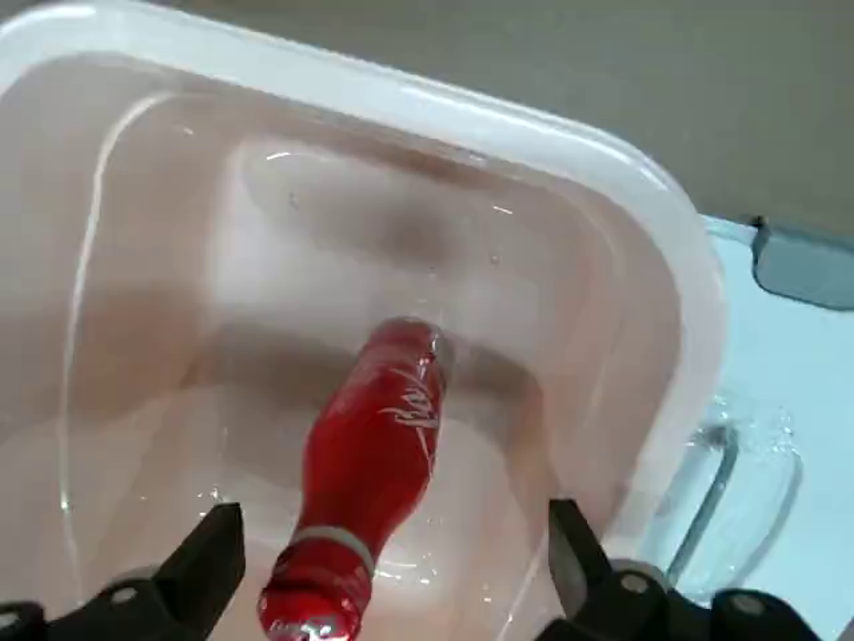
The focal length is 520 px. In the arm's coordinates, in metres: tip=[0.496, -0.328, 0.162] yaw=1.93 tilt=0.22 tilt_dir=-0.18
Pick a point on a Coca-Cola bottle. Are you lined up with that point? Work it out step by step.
Coca-Cola bottle: pixel (370, 441)
Spot straight below the gripper: (423, 416)
Error right in the image ~ -0.017 m
Error up in the image ~ 0.001 m
Image right, in the arm's axes = (cos(yaw), sin(yaw)) = (cos(1.93), sin(1.93)) = (-0.352, 0.936)
Image up, in the arm's axes = (-sin(yaw), cos(yaw)) = (-0.936, -0.352)
Move = error right * image right + error up * image up = -0.017 * (-0.352, 0.936) + 0.001 * (-0.936, -0.352) = (0.005, -0.016) m
Goal = tip + move = (0.496, -0.328) + (0.005, -0.016) = (0.501, -0.344) m
Length of the move = sqrt(0.005**2 + (-0.016)**2) = 0.017 m
Lined up (within 0.02 m)? 0.017 < 0.02, so yes
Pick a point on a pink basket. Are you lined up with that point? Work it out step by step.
Pink basket: pixel (400, 88)
Spot straight below the gripper: (423, 416)
Error right in the image ~ 0.001 m
Error up in the image ~ 0.117 m
Image right, in the arm's axes = (cos(yaw), sin(yaw)) = (cos(1.93), sin(1.93)) = (-0.352, 0.936)
Image up, in the arm's axes = (-sin(yaw), cos(yaw)) = (-0.936, -0.352)
Move = error right * image right + error up * image up = 0.001 * (-0.352, 0.936) + 0.117 * (-0.936, -0.352) = (-0.110, -0.040) m
Goal = tip + move = (0.496, -0.328) + (-0.110, -0.040) = (0.386, -0.368) m
Length of the move = sqrt((-0.110)**2 + (-0.040)**2) = 0.117 m
Lined up (within 0.02 m)? 0.117 >= 0.02, so no
